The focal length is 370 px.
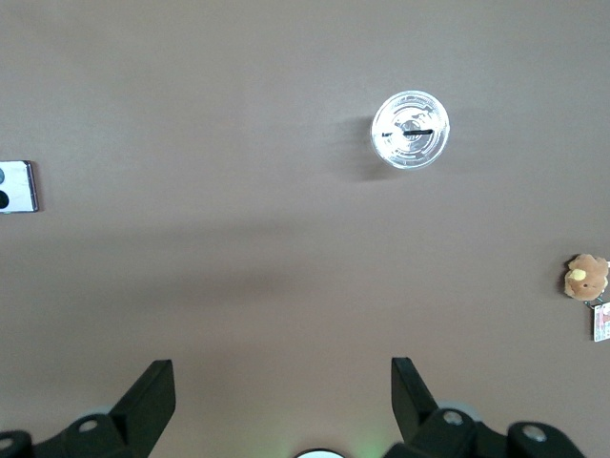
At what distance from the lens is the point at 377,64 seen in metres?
0.574

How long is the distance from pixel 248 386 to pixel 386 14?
2.210 feet

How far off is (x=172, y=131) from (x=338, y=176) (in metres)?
0.284

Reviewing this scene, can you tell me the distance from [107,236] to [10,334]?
0.909 ft

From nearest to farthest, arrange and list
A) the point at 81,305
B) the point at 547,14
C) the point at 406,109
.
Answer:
the point at 406,109, the point at 547,14, the point at 81,305

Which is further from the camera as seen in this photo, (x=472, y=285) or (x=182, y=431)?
(x=182, y=431)

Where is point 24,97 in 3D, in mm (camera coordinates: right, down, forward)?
(-464, -218, 599)

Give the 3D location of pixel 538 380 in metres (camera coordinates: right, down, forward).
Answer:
(0.421, 0.272, 0.664)

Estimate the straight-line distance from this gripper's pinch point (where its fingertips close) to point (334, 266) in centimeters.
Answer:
47.5

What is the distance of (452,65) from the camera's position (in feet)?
1.871

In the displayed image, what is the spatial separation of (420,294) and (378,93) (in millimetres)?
344

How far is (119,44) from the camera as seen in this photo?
0.579 m

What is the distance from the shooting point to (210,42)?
575 mm

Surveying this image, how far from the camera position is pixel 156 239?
2.091ft

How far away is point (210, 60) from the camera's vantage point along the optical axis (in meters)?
0.580

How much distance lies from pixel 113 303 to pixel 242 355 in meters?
0.250

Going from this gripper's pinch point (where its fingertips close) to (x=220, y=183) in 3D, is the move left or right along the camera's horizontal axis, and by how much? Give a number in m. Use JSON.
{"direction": "left", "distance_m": 0.134}

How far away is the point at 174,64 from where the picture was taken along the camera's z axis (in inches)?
22.93

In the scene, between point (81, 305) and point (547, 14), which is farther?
point (81, 305)

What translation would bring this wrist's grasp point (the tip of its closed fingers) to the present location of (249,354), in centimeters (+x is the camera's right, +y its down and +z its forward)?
(-9.5, 16.6, 50.8)

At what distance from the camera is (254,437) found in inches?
27.70

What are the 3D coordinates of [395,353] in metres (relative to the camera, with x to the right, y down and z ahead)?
(0.158, 0.221, 0.662)

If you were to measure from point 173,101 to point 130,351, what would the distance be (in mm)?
455

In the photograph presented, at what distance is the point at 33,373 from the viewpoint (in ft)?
2.273

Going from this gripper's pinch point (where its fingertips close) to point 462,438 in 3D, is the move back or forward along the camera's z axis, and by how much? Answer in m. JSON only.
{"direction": "back", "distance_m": 0.068}

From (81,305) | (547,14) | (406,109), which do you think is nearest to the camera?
(406,109)
